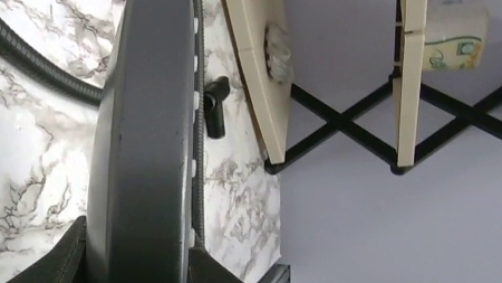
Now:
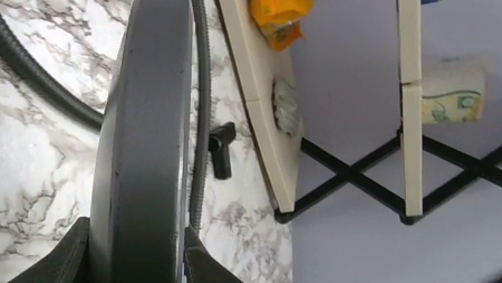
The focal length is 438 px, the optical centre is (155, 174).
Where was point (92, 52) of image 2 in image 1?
[76, 13]
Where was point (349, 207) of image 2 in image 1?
[339, 156]
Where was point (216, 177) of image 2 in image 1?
[210, 136]
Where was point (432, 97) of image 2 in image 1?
[431, 44]
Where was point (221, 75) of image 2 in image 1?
[213, 24]
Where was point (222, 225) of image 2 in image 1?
[215, 184]
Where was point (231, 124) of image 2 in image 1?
[224, 79]
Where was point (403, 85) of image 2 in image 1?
[405, 32]
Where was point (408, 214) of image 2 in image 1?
[400, 164]
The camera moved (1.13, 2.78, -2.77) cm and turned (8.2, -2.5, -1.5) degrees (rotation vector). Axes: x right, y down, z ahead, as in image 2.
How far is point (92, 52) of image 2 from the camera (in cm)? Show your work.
In image 1: (76, 13)
Lens distortion: small
Without the rotation = (76, 13) rotated by (-8.2, 2.5, 1.5) degrees = (102, 80)
Shift in y = 80 - 52 = 28 px
Pixels from centre = 80 - 174 = -94 px
Depth = (focal length · move down - pixels from centre · move ahead) / shift = (438 · 2.78 - (-94) · (-2.77)) / 28 = (1217.64 - 260.38) / 28 = 957.26 / 28 = 34.2 cm
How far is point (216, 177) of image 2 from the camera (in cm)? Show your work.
In image 1: (210, 136)
Lens distortion: small
Without the rotation = (210, 136) rotated by (-8.2, 2.5, 1.5) degrees = (230, 200)
Shift in y = 200 - 177 = 23 px
Pixels from centre = 200 - 174 = 26 px
Depth = (focal length · move down - pixels from centre · move ahead) / shift = (438 · 2.78 - 26 · (-2.77)) / 23 = (1217.64 - (-72.02)) / 23 = 1289.66 / 23 = 56.1 cm
